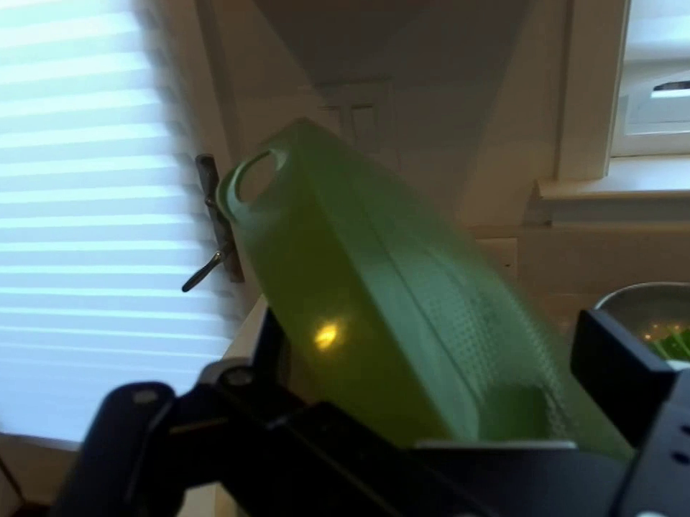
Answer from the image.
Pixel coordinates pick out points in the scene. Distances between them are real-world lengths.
What is the Euclidean distance between the spot at (x=20, y=392) and the spot at (x=118, y=50)?
=> 925 mm
Please report the distance between the lens and the spot at (x=601, y=240).
=> 675 mm
Which of the two, the spot at (x=628, y=235) or the spot at (x=125, y=175), is further from the camera?
=> the spot at (x=125, y=175)
the spot at (x=637, y=215) vs the spot at (x=40, y=380), which is further away
=> the spot at (x=40, y=380)
Figure out whether the spot at (x=20, y=392) or the spot at (x=118, y=50) is nearer the camera.
=> the spot at (x=118, y=50)
